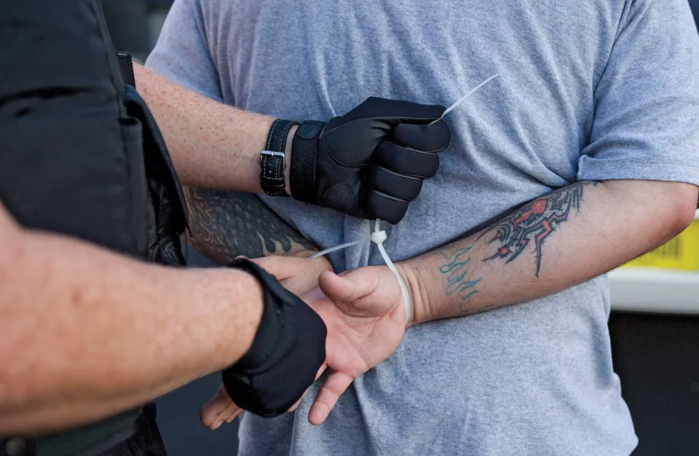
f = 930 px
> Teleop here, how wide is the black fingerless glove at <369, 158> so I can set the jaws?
0.11 m.
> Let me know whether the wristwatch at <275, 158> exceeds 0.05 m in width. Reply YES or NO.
NO.
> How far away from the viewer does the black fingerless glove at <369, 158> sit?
0.87 m.
